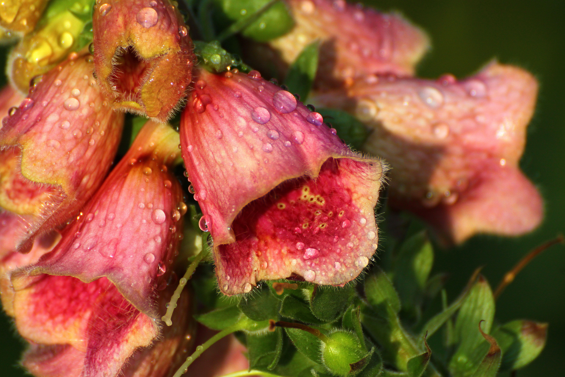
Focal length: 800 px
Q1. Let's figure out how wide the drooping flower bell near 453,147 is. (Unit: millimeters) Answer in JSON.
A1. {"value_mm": 33}

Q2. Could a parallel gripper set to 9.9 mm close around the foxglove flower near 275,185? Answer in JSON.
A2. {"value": false}

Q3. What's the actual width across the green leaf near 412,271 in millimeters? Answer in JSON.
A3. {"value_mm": 7}

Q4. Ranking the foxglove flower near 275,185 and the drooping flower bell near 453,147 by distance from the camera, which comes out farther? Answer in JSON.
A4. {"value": "drooping flower bell"}

